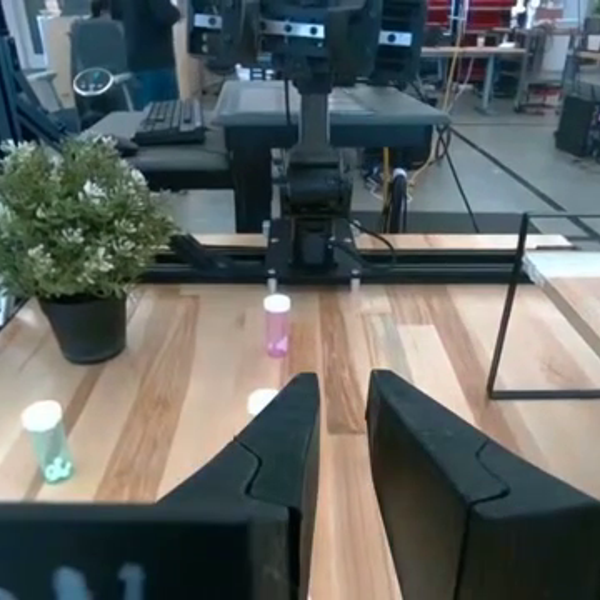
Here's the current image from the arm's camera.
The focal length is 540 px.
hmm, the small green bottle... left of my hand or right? Left
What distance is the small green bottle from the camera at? 391 millimeters
